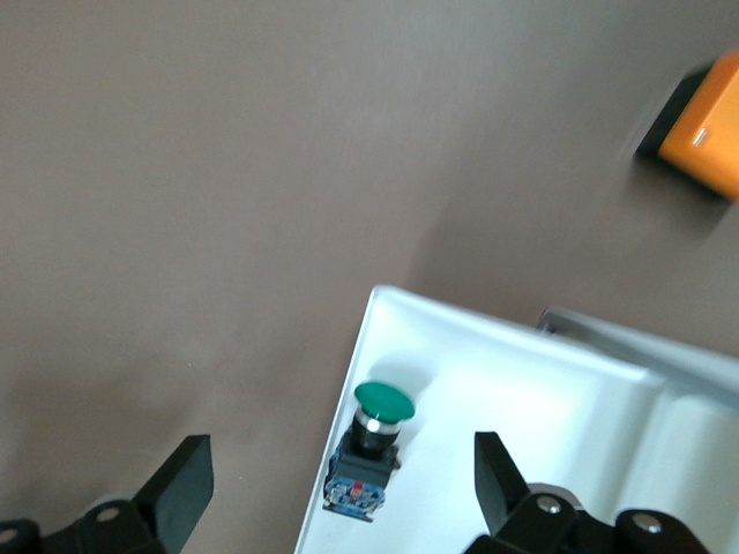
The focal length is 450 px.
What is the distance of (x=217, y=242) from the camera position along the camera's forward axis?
1.166ft

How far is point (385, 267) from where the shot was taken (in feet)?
1.18

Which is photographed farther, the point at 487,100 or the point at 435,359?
the point at 487,100

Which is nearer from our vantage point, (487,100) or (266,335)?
(487,100)

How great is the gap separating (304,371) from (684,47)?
387mm

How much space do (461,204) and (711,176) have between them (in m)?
0.17

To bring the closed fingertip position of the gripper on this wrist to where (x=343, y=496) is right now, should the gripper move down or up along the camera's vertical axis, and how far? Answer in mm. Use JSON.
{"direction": "down", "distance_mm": 71}

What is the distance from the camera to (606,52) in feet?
1.10

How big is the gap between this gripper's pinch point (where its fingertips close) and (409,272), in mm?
211

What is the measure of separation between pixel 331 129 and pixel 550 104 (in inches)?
6.64

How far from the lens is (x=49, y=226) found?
35.1 cm

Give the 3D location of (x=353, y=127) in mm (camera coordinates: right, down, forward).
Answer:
(-14, -116, 343)

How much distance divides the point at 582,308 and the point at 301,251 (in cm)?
23.3

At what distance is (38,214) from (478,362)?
35.5 cm

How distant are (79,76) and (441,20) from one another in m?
0.28

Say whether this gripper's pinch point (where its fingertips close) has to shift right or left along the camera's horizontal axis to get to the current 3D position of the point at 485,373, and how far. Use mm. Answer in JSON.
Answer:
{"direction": "right", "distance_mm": 86}

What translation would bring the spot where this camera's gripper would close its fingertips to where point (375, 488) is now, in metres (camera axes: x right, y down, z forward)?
(0.013, 0.064, 0.098)

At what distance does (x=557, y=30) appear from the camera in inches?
13.10

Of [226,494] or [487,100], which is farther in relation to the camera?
[226,494]

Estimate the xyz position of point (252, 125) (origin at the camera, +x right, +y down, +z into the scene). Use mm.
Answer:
(-92, -118, 342)

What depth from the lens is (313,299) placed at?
0.36 meters

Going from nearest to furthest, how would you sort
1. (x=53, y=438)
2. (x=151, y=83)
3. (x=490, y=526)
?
(x=490, y=526)
(x=151, y=83)
(x=53, y=438)

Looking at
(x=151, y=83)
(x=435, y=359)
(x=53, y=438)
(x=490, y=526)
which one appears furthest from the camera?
(x=53, y=438)

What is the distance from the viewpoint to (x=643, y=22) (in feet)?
1.09

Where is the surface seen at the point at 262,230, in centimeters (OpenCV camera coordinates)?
(-8.7, -3.9, 35.4)

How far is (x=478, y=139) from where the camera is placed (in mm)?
345

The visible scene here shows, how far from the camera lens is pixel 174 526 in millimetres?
121
